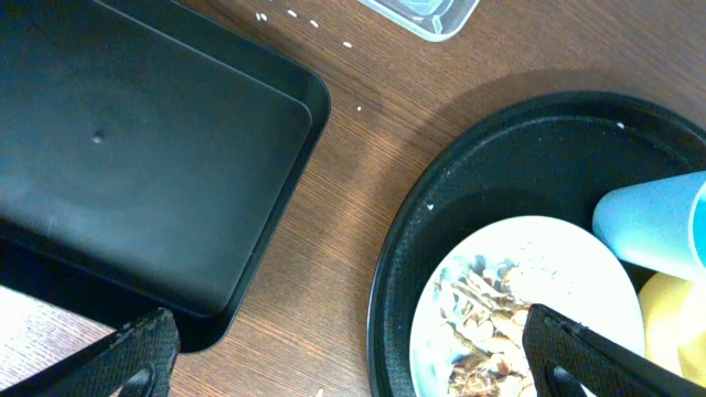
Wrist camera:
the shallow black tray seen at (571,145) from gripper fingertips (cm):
28
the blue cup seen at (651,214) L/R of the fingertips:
right
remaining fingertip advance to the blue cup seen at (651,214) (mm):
136
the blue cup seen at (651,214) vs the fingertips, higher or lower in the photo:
higher
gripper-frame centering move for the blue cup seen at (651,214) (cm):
right 20, then down 4
